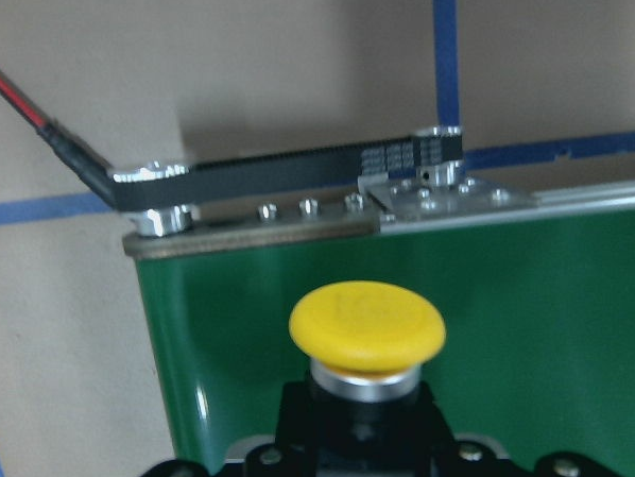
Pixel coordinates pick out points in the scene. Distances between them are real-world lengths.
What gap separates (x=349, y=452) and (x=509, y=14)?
188mm

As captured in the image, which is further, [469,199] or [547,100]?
[547,100]

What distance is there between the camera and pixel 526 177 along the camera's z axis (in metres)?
0.230

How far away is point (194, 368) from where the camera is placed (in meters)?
0.162

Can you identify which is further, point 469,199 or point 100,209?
point 100,209

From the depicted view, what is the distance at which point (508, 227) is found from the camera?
0.160 metres

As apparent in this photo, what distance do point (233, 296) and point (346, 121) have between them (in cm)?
9.9

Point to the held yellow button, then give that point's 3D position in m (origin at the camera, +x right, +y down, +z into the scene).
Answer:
(366, 323), at (0.013, 0.023, 0.133)

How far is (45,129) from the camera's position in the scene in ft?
0.665

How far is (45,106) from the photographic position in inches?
8.00

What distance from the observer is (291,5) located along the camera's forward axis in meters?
0.202

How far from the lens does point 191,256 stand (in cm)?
15.2

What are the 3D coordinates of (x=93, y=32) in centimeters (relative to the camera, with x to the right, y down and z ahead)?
(-9.0, -8.3, 19.8)

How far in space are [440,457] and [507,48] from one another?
175 mm

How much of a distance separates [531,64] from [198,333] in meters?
0.181

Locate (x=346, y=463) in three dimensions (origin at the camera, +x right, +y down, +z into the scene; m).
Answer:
(0.007, 0.058, 0.126)

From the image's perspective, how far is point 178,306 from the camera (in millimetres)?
156
